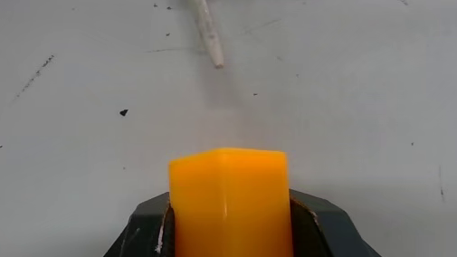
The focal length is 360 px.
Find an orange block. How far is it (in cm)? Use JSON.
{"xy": [229, 193], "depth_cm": 8.0}
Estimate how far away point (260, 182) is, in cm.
8.3
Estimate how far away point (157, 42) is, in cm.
12.0
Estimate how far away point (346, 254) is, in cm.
6.6
